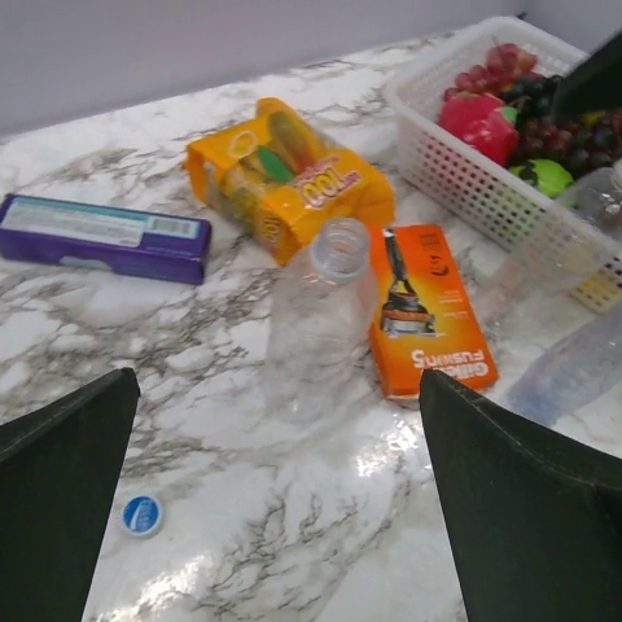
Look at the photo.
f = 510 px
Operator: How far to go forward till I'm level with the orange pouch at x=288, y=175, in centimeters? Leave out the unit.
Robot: 32.1
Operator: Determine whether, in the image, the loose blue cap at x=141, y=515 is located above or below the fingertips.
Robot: below
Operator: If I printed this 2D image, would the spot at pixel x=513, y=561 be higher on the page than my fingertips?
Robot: no
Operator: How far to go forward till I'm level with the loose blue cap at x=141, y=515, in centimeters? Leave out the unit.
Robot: 4.0
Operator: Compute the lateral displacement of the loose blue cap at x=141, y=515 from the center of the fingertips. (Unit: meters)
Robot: left by 0.103
